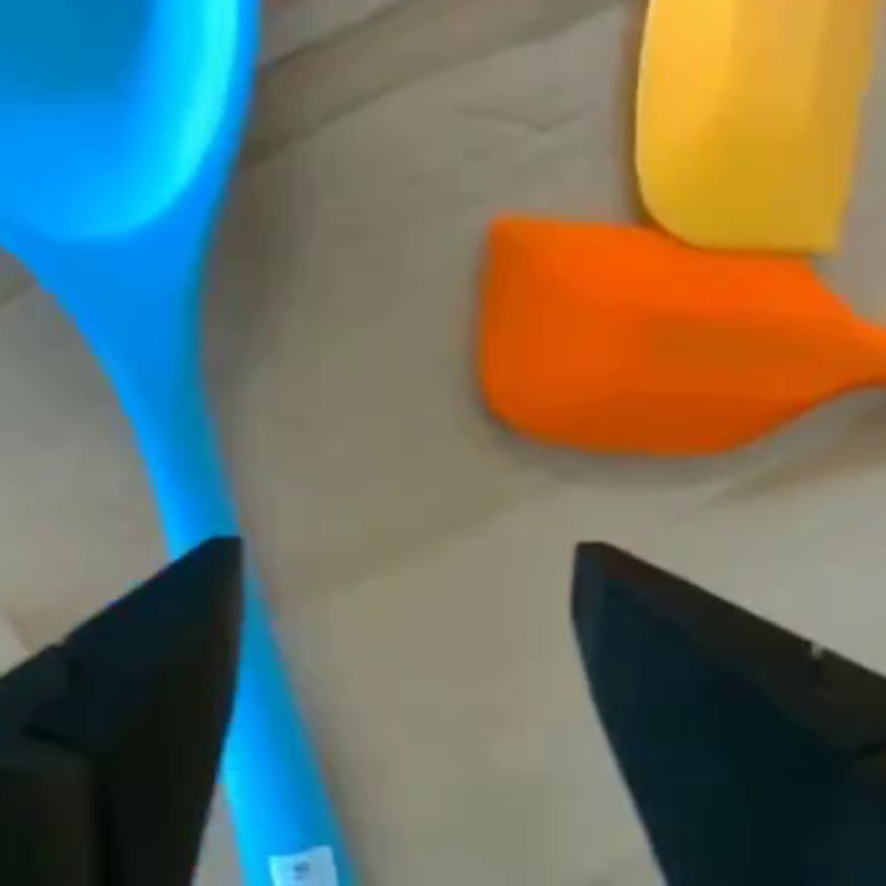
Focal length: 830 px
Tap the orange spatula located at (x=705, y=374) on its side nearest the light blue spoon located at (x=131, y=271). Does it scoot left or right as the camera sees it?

Right.

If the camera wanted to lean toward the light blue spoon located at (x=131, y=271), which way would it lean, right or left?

Left.

